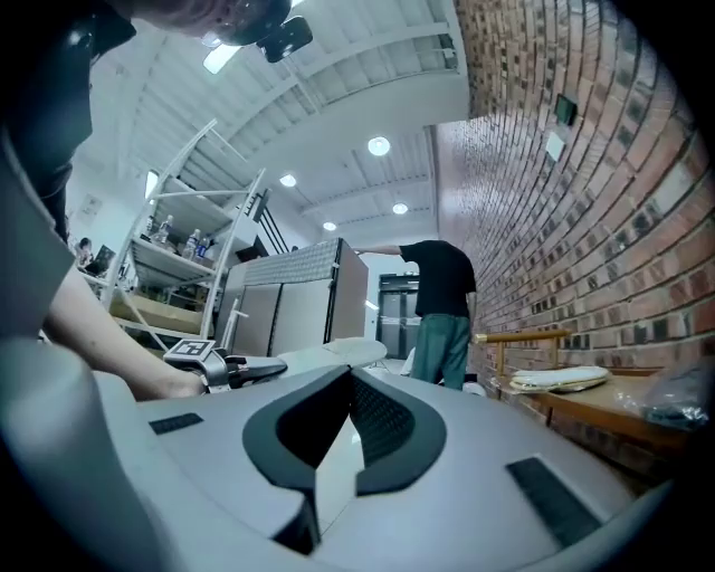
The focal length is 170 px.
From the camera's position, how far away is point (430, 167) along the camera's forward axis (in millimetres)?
4029

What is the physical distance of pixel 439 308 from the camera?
1.091 m

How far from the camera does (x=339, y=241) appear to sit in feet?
6.036

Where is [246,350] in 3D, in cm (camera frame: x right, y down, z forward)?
(-151.2, 96.2, 207.6)

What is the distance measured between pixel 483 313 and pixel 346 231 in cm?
677.6

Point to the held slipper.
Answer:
(355, 351)

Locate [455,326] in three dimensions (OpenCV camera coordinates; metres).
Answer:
(0.695, 0.299, 1.021)

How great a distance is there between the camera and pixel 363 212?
6757 millimetres

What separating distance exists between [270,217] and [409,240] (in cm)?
486.2

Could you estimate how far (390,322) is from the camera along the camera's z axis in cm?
577.6

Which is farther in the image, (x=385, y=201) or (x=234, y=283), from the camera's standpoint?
(x=385, y=201)

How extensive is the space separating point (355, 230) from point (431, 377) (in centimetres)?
698.8

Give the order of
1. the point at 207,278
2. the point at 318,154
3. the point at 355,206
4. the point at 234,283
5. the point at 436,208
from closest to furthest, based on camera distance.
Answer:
the point at 207,278
the point at 318,154
the point at 234,283
the point at 436,208
the point at 355,206

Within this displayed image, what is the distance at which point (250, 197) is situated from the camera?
109.2 centimetres

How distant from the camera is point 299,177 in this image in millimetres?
5207

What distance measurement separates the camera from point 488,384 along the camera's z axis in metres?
1.109

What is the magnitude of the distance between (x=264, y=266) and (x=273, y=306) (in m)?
0.780

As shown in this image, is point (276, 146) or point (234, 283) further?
point (234, 283)
